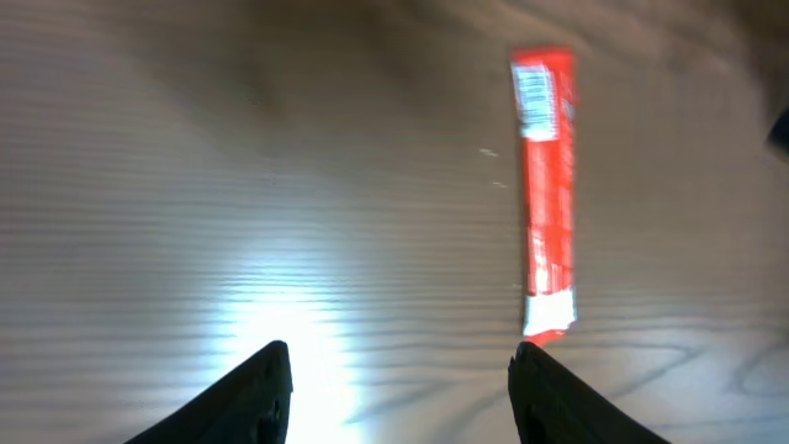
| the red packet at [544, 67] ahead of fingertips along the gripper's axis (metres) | 0.138 |
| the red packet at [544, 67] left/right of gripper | right |
